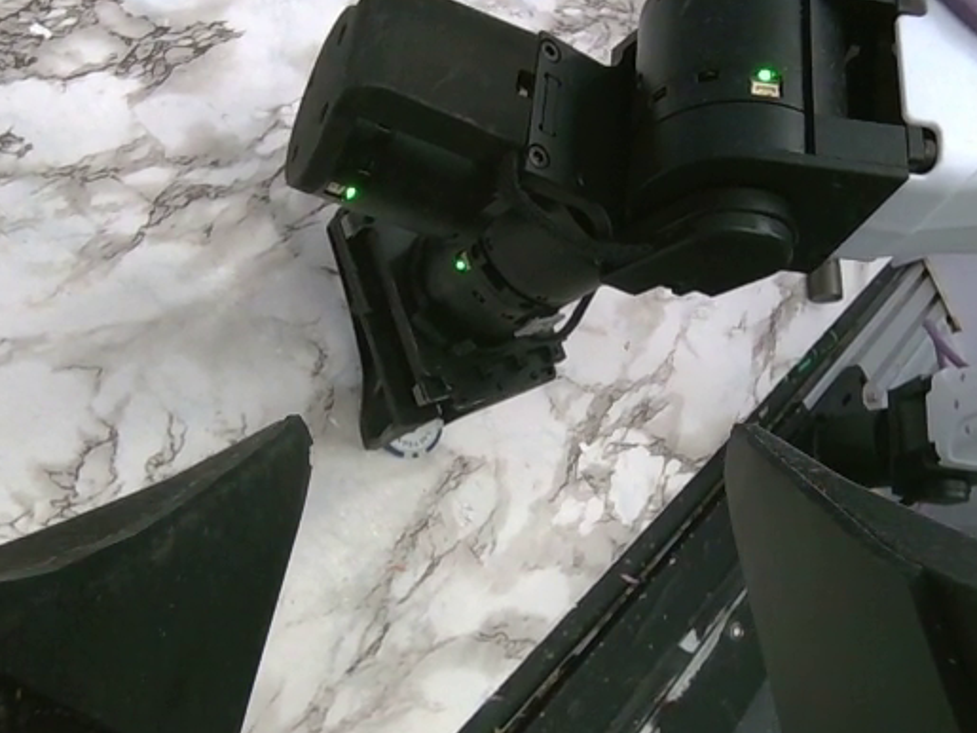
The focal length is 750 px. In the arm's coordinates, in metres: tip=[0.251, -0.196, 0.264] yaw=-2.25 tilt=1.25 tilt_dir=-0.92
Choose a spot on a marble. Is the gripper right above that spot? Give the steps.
Marble: at (139, 300)
Spot straight below the gripper: (216, 517)
Offset right in the picture ≈ -0.046 m
Offset up in the picture ≈ 0.095 m
Picture right, in the arm's axes = (cos(yaw), sin(yaw)) = (cos(-2.25), sin(-2.25)) = (-0.628, -0.778)
Picture up, in the arm's axes = (-sin(yaw), cos(yaw)) = (0.778, -0.628)
Move = offset right · picture right + offset up · picture up = -0.046 · (-0.628, -0.778) + 0.095 · (0.778, -0.628) = (0.103, -0.024) m
Target = tip + move = (0.251, -0.196) + (0.103, -0.024) = (0.354, -0.220) m
Length of the move = √(0.103² + (-0.024)²) = 0.106 m
Lined up (within 0.02 m)? 0.106 ≥ 0.02, so no
